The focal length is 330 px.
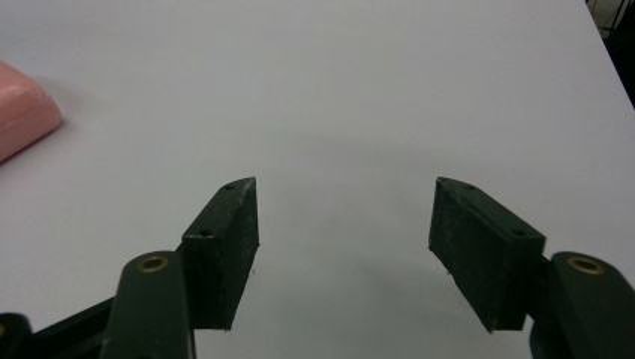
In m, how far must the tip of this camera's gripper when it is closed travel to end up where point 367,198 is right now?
0.03

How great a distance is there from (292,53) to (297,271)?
14.6 cm

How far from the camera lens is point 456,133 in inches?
6.51

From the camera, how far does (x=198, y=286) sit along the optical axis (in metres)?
0.07

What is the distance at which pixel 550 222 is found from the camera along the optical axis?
134mm

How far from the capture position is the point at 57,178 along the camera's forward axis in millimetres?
148

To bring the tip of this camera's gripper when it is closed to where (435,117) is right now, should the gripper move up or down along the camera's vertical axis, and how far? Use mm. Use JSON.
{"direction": "up", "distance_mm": 42}

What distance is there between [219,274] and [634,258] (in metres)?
0.15

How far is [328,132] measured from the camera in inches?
6.54

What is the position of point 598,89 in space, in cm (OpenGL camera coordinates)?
(16.4, 5.3, -18.8)

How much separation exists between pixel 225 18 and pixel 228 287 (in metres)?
0.22

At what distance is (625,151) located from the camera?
15.9cm

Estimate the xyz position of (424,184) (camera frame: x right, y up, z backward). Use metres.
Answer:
(0.049, -0.002, -0.146)

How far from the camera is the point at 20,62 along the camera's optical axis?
0.670 ft

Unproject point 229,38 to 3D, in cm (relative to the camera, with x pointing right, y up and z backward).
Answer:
(-5.9, 9.7, -22.1)

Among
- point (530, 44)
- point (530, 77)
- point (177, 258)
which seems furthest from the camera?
point (530, 44)

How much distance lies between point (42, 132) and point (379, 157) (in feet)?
0.55

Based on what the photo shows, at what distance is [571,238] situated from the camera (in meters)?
0.13

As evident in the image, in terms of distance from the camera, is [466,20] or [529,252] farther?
[466,20]

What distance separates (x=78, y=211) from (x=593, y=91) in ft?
0.90

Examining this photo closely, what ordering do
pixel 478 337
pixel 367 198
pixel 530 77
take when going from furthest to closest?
pixel 530 77 → pixel 367 198 → pixel 478 337

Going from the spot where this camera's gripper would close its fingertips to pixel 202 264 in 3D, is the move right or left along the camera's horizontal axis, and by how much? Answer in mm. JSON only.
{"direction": "left", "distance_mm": 32}

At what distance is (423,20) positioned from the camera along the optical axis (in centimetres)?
23.6

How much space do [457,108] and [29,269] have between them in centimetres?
20.7

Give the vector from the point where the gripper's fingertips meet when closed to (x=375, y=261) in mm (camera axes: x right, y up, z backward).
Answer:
(13, -23, -12)

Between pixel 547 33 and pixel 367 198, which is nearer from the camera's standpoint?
pixel 367 198
